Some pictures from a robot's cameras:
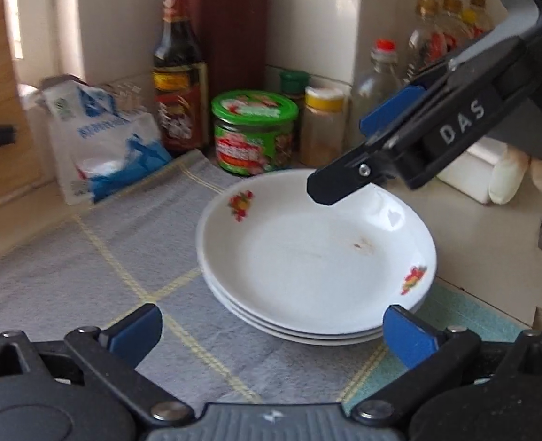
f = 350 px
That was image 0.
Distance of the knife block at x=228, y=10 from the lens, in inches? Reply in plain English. Close to 15.6 inches.
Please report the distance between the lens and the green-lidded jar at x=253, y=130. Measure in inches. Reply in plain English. About 15.3 inches.
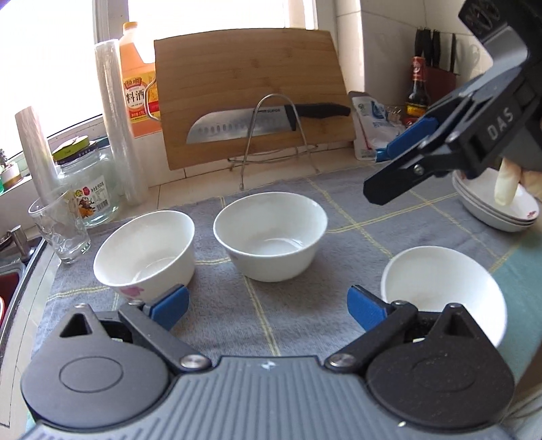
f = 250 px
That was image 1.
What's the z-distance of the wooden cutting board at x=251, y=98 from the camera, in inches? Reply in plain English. Roughly 15.5 inches.
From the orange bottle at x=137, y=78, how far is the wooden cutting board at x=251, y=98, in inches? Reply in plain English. I'd say 8.7 inches.
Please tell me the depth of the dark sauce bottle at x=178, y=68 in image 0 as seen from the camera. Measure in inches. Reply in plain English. It's roughly 15.0 inches from the lens.
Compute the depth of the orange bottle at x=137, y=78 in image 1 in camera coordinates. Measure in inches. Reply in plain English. The camera is 14.3 inches from the orange bottle at x=137, y=78 in image 1.
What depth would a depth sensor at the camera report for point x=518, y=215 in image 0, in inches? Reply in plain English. About 15.2 inches from the camera.
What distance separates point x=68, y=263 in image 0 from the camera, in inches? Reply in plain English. 11.4 inches from the camera.
